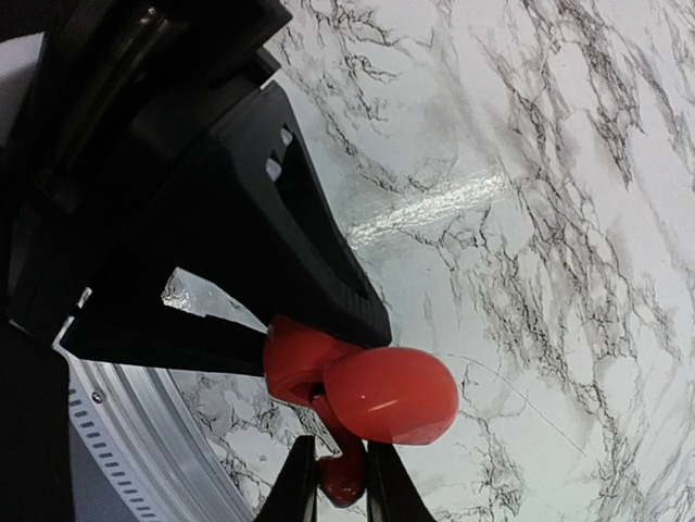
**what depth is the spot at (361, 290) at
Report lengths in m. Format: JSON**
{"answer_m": 0.100}

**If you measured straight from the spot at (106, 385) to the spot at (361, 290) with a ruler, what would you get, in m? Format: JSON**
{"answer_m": 0.257}

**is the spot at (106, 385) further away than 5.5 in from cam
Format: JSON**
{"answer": true}

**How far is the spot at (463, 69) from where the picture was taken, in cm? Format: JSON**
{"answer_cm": 22.6}

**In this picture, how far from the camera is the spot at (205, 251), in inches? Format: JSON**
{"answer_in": 2.5}

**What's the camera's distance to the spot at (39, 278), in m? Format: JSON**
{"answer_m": 0.059}

